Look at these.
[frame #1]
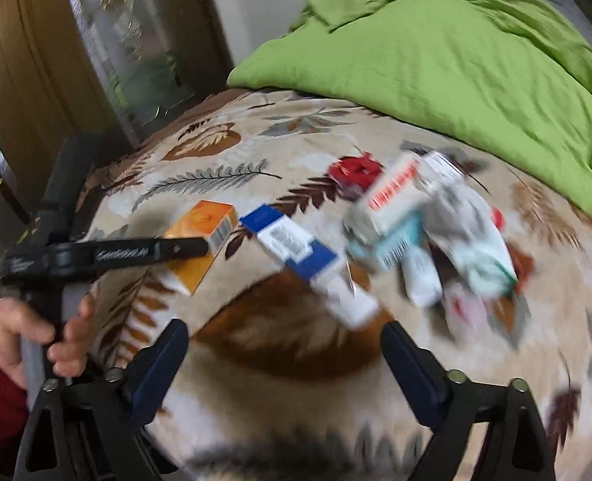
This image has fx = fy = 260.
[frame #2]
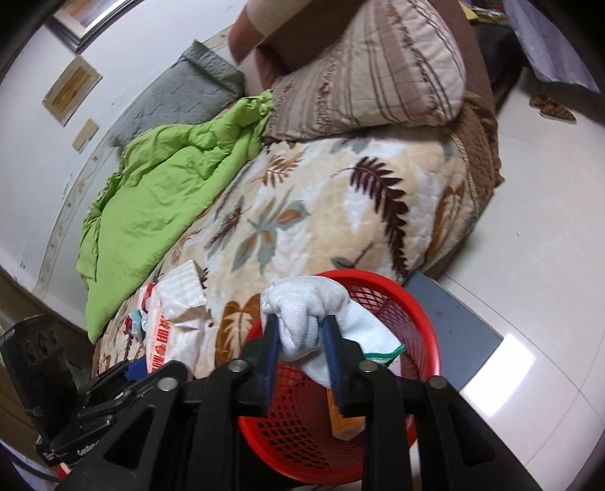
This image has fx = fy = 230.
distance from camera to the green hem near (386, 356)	5 inches
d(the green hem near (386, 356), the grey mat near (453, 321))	10 inches
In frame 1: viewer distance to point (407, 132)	15 inches
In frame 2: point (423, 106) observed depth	9 inches
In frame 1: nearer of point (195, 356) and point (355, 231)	point (195, 356)
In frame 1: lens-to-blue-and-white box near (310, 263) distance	8 inches
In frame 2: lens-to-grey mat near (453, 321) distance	11 inches
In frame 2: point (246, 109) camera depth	23 inches
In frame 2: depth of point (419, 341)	6 inches
